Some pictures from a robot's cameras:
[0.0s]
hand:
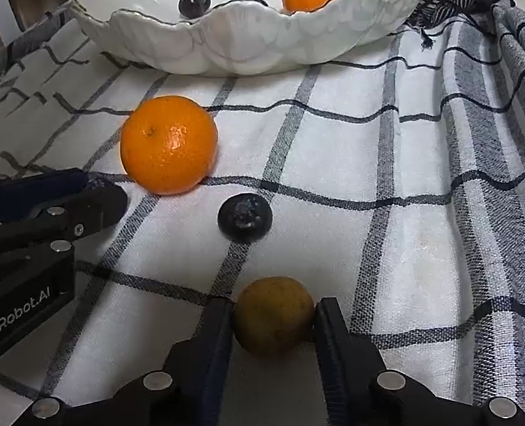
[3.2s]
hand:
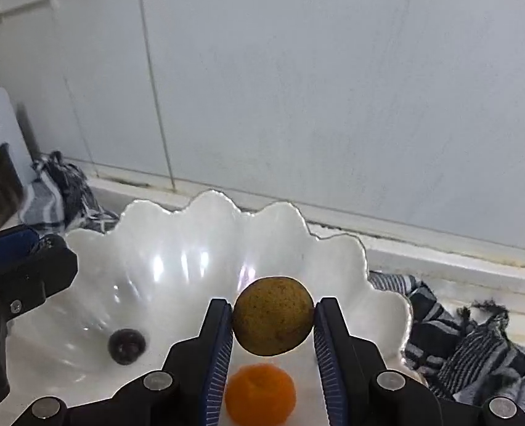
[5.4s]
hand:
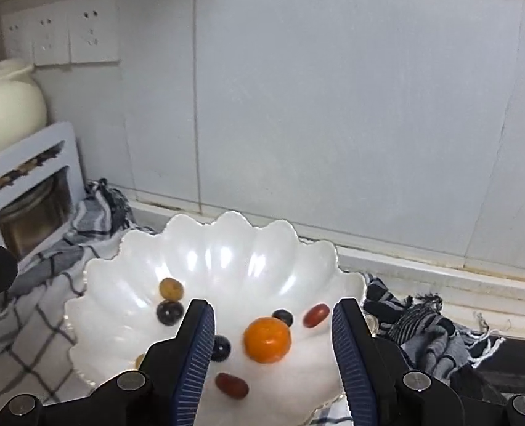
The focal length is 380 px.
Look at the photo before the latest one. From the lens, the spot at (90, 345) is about 25.9 cm away.
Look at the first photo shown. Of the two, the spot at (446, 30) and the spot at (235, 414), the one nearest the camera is the spot at (235, 414).
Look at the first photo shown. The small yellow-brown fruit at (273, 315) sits 11.2 cm from the camera.
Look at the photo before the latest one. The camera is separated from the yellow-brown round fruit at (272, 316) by 11.2 cm.
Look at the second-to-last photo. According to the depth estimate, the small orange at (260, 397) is 20.7 cm from the camera.
